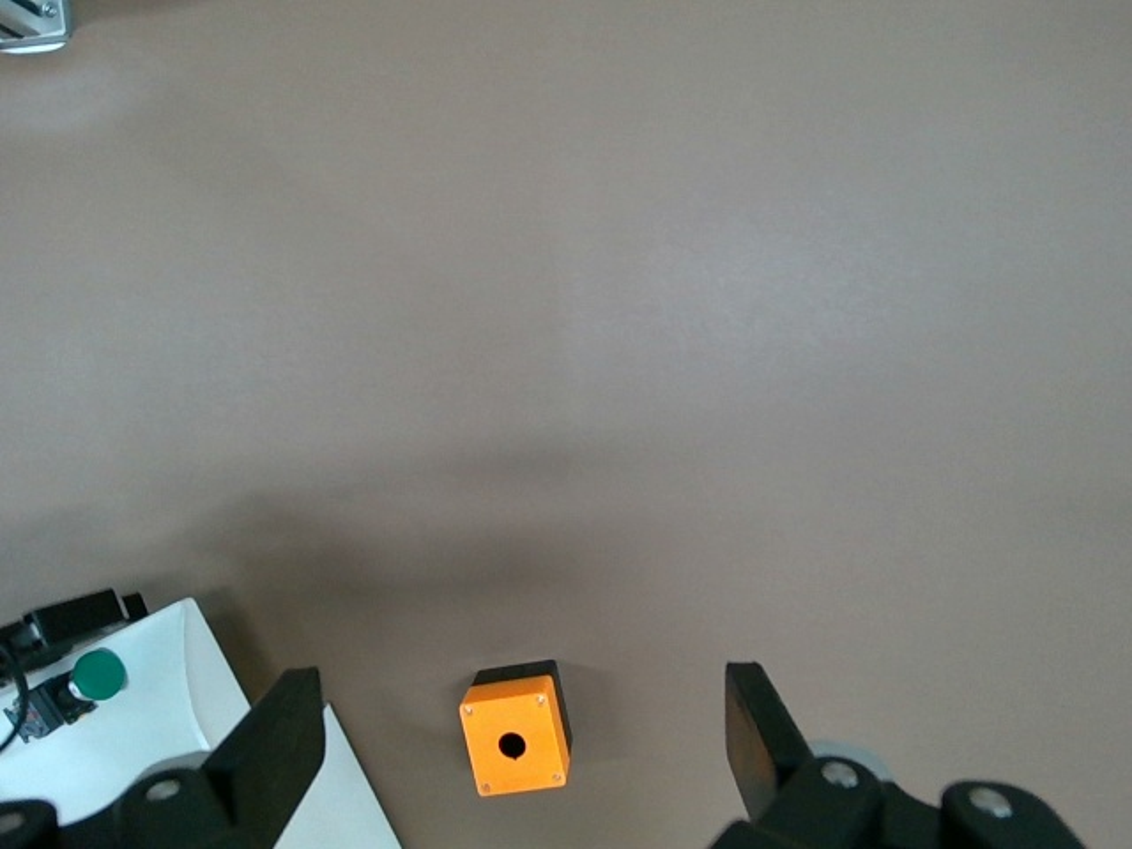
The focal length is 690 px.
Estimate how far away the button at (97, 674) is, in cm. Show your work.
Real size ≈ 3.9 cm
Endpoints: (84, 654), (113, 696)
Size in pixels = √((113 - 84)² + (696 - 654)²) = 51 px
Depth = focal length × real size / size in pixels = 690 × 3.9 / 51 = 52.8 cm
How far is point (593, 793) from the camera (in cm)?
59.9
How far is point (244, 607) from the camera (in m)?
0.617
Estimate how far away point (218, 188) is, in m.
0.580
